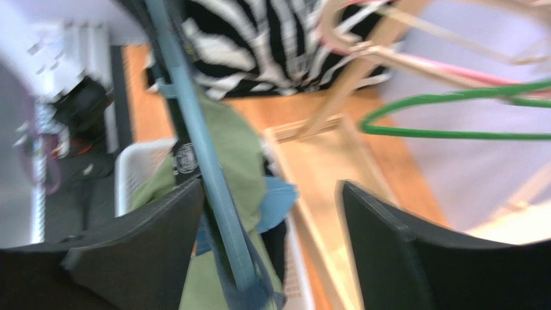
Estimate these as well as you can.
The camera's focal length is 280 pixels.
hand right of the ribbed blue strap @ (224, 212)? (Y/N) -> Y
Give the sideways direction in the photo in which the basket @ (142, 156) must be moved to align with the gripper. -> right
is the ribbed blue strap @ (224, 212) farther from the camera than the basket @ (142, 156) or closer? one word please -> closer
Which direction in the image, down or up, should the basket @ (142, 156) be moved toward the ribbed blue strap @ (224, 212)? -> down
